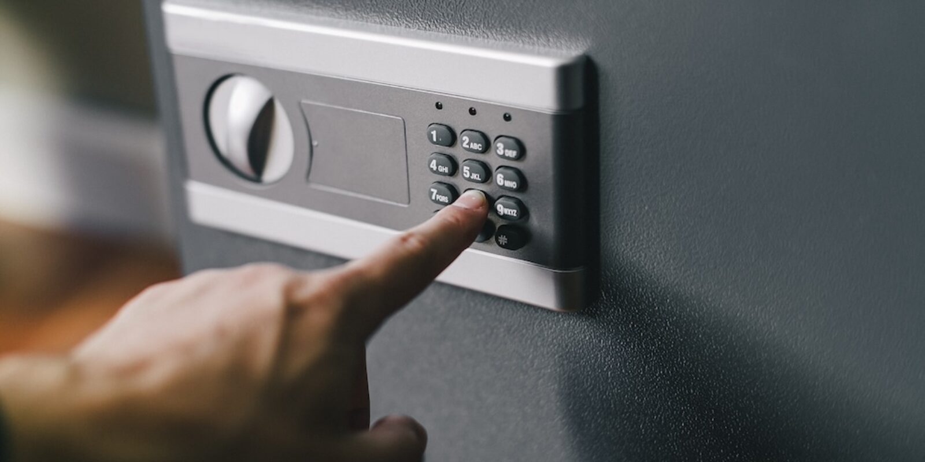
Checking the surface at <748, 65> against the silver trim strip at <372, 238>, the one with less depth is the surface at <748, 65>.
The distance between the lens and the keypad is 21.5 in.
The camera sees the surface at <718, 149> at a depth of 19.8 in.
